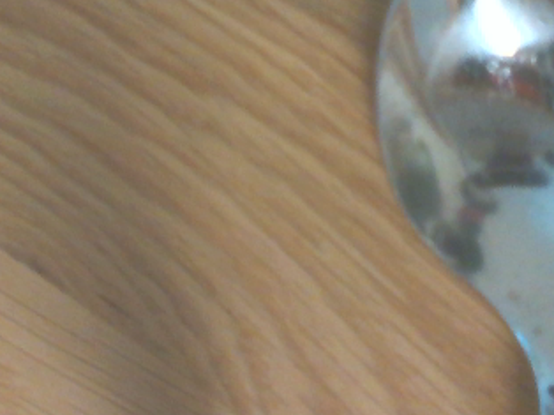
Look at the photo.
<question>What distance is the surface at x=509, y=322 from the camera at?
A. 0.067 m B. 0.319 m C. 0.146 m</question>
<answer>C.</answer>
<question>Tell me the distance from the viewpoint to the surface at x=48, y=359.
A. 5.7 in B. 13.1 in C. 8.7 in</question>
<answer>A.</answer>
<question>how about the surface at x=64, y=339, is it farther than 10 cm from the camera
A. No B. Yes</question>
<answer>B.</answer>
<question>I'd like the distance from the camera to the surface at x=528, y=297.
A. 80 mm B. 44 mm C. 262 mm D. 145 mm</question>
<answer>D.</answer>
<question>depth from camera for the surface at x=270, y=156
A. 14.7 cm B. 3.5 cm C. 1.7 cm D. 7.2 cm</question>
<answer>A.</answer>
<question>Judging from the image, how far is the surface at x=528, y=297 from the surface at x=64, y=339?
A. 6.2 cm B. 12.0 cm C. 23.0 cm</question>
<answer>A.</answer>
